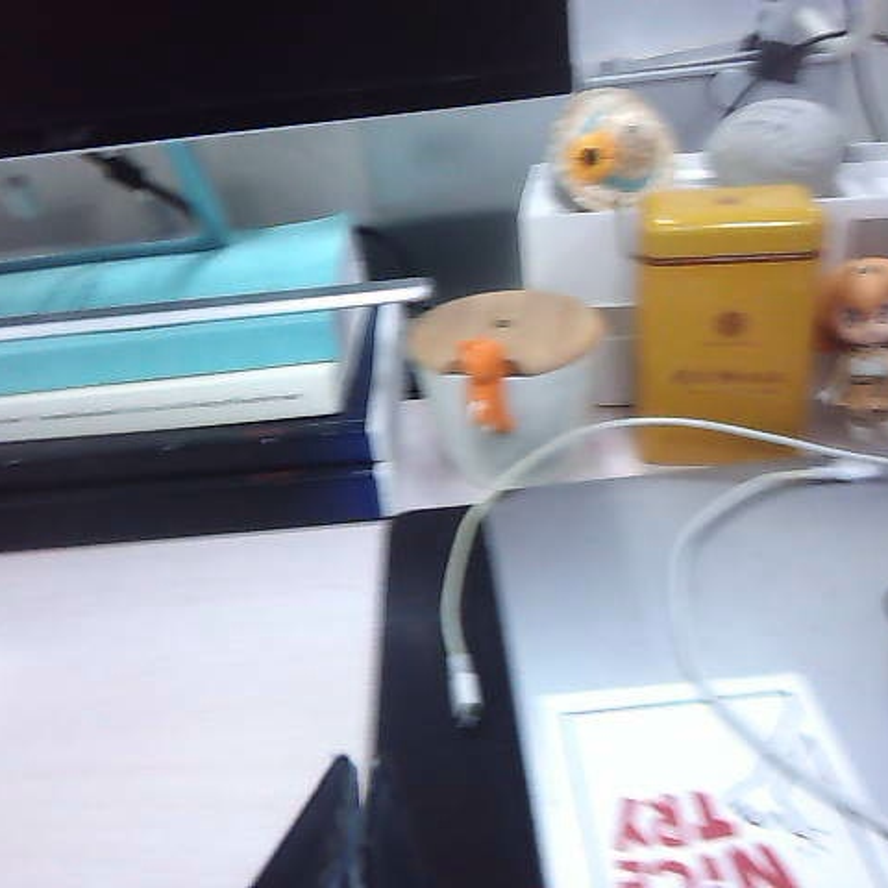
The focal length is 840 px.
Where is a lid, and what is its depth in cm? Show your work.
Position in the image: (544, 332)
Opposite edges: (409, 333), (602, 333)
Size in pixels = 602 - 409 = 193 px
Physical size ≈ 10.3 cm
Distance = focal length * physical size / size in pixels = 840 * 10.3 / 193 = 44.8 cm
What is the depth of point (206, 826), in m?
0.298
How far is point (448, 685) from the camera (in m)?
0.333
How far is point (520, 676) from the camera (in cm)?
31.4
